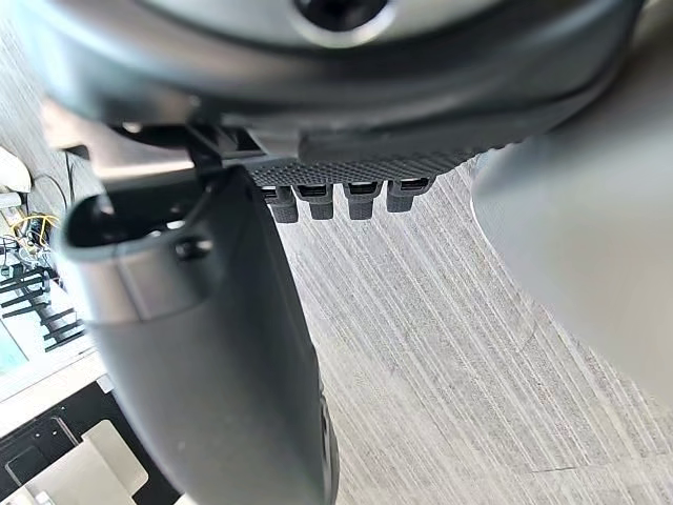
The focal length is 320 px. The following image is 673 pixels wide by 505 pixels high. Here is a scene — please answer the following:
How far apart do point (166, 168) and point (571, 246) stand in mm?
89

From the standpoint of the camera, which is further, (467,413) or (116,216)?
(467,413)

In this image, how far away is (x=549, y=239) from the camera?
8.1 centimetres

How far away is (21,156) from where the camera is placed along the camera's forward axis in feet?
4.32

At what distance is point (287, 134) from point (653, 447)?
39.65 inches

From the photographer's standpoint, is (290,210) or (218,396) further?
(290,210)

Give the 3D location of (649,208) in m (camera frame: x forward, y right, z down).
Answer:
(0.063, 0.061, -0.009)

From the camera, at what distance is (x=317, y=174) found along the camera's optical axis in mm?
83

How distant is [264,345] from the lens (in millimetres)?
58

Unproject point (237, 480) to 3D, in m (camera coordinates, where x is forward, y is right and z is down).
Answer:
(0.060, -0.020, 0.042)

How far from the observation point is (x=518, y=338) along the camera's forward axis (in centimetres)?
71.5

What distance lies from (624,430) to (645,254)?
0.90 metres

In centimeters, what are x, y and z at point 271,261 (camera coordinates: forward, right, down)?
(6.3, -1.4, 0.1)

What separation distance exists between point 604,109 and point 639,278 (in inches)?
1.54

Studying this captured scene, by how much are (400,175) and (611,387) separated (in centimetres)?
85.1

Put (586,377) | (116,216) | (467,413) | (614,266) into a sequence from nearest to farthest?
1. (116,216)
2. (614,266)
3. (586,377)
4. (467,413)

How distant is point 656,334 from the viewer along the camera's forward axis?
0.262ft

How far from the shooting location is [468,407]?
83.5cm

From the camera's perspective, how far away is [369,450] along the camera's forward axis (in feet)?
3.51

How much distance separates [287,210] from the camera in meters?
0.12

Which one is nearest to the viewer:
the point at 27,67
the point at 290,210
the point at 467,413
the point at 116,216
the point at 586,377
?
the point at 116,216

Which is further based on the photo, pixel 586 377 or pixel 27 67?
pixel 27 67

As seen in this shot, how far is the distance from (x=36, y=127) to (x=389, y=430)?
1.70 m
